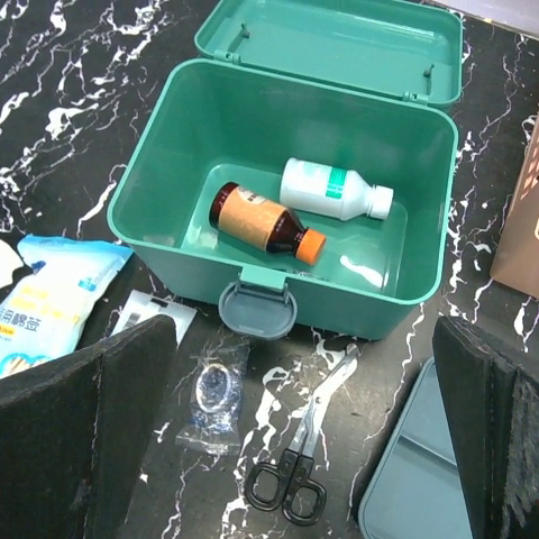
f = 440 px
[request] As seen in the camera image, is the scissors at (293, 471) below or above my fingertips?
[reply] The scissors at (293, 471) appears below the fingertips in the camera image.
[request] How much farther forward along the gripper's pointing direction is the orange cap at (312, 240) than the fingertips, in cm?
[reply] Approximately 17.9cm.
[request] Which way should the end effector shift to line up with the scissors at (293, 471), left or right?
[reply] Left.
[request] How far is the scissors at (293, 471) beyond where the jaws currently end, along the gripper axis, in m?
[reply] Looks like 0.018m.
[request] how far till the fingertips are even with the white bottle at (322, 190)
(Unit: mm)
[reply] Roughly 221mm ahead of the tips.
